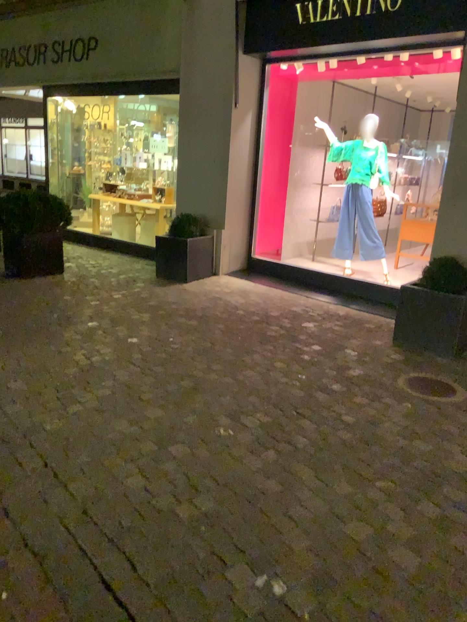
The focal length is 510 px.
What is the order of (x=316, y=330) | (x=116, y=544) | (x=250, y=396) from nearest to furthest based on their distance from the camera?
1. (x=116, y=544)
2. (x=250, y=396)
3. (x=316, y=330)

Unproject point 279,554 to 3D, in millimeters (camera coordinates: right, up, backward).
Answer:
(175, -929, -1912)

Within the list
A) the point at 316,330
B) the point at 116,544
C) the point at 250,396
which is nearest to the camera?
the point at 116,544

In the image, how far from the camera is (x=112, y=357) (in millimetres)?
3674

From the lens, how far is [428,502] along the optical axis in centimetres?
225

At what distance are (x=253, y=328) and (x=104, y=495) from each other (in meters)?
2.40

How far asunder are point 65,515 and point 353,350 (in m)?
2.58

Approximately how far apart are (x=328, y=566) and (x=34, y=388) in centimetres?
205

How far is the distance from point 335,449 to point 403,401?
0.82 meters

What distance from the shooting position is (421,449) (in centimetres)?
267

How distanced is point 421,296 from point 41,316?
317cm

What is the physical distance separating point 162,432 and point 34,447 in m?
0.64

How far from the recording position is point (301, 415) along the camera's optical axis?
2963 mm

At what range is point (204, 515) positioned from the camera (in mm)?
2107

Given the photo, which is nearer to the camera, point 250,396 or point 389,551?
point 389,551

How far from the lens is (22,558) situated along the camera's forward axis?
1824 mm

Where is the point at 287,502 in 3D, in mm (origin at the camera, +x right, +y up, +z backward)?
(233, -850, -2199)

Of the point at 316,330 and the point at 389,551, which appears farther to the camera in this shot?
the point at 316,330

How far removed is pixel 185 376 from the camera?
11.2 feet

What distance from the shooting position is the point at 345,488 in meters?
2.31

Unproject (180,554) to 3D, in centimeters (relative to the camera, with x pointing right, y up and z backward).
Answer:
(-19, -92, -189)

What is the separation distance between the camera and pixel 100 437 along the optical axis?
2637 mm
